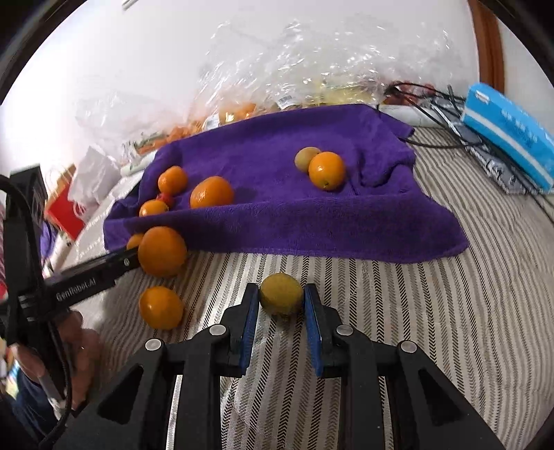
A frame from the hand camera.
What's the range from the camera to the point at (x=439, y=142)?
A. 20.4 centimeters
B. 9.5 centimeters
A
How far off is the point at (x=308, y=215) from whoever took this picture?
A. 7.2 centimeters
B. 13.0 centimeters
B
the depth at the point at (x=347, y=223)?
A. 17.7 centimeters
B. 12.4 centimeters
B
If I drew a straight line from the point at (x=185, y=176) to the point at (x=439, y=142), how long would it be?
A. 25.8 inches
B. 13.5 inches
B
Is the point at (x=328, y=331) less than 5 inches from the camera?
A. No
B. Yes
B
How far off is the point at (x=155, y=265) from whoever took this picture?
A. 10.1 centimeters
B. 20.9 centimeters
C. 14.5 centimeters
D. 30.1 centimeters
C
